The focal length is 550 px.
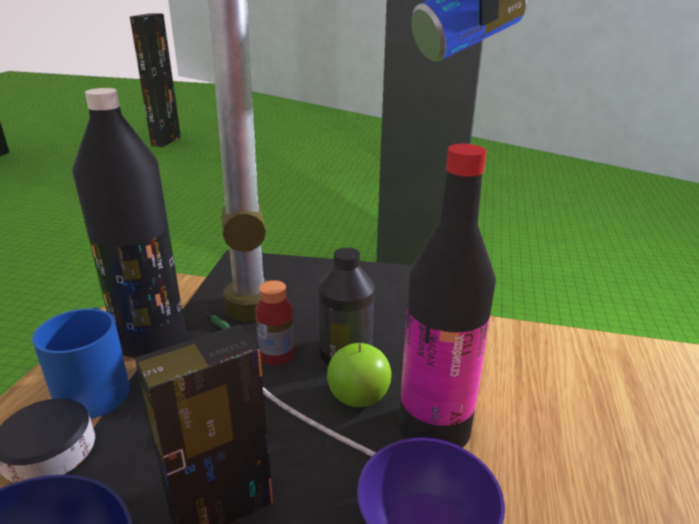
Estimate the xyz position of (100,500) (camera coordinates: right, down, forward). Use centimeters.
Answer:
(-21.0, 20.1, 46.2)

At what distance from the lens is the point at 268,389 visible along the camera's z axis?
62.9cm

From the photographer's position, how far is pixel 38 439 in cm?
51.4

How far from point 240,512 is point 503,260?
184.0 centimetres

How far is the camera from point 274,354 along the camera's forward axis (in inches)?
25.90

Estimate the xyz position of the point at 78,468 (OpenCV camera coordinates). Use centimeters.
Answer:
(-26.1, 19.9, 52.9)

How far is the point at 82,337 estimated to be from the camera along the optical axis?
0.621 metres

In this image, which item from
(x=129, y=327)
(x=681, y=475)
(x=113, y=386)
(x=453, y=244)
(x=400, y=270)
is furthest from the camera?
(x=400, y=270)

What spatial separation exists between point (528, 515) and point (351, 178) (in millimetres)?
2560

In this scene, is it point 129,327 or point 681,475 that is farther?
point 129,327

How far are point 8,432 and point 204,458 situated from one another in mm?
230

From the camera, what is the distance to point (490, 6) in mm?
604

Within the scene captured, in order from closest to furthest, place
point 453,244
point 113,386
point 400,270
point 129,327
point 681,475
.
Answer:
1. point 453,244
2. point 681,475
3. point 113,386
4. point 129,327
5. point 400,270

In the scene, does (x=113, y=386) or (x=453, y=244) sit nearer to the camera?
(x=453, y=244)

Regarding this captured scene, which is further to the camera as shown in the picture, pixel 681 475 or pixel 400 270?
pixel 400 270

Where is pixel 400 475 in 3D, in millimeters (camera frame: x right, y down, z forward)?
(47, 196, 504)

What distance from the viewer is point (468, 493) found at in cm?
48.8

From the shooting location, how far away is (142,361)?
0.400 meters

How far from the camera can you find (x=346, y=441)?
1.827 ft

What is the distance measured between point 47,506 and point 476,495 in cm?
36.8

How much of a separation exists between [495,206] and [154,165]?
7.365 ft

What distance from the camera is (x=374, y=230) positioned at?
2.396 m

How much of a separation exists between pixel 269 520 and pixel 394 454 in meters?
0.124
